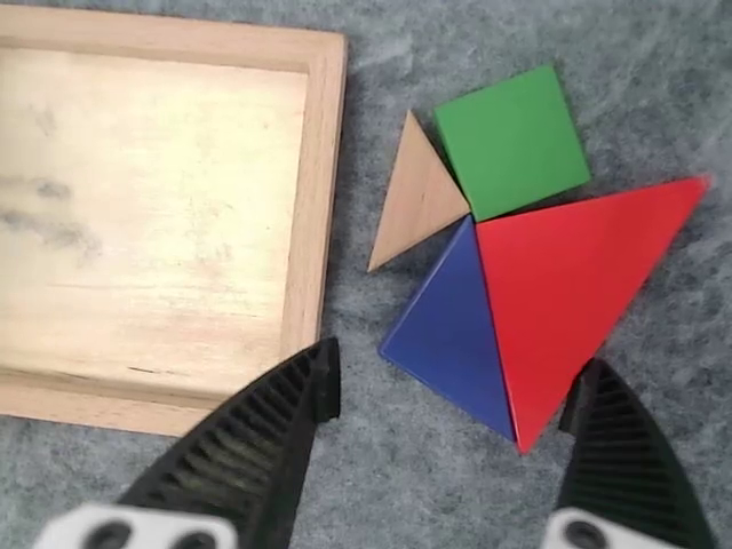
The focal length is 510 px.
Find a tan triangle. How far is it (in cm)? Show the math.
Position in the image: (426, 200)
Edge pixels: (388, 190), (468, 211)
Span in pixels = sqrt((468 - 388)^2 + (211 - 190)^2) = 83 px
Actual span ≈ 2.4 cm
Distance from the camera = focal length * actual span / span in pixels = 510 * 2.4 / 83 = 14.7 cm
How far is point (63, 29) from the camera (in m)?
0.155
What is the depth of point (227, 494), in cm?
8.1
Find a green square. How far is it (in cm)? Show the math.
Position in the image: (509, 136)
Edge pixels: (453, 166), (571, 121)
Span in pixels = sqrt((571 - 453)^2 + (166 - 121)^2) = 126 px
Actual span ≈ 3.5 cm
Distance from the camera = focal length * actual span / span in pixels = 510 * 3.5 / 126 = 14.2 cm
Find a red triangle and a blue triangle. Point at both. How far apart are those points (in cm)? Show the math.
Red triangle: at (565, 268), depth ≈ 14.8 cm
Blue triangle: at (440, 340), depth ≈ 14.9 cm
Difference across the image ≈ 4.1 cm
Depth difference = 14.9 - 14.8 = 0.1 cm
Distance = sqrt(difference across the image^2 + depth difference^2) = sqrt(4.1^2 + 0.1^2) = 4.1 cm
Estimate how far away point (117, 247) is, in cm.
16.2
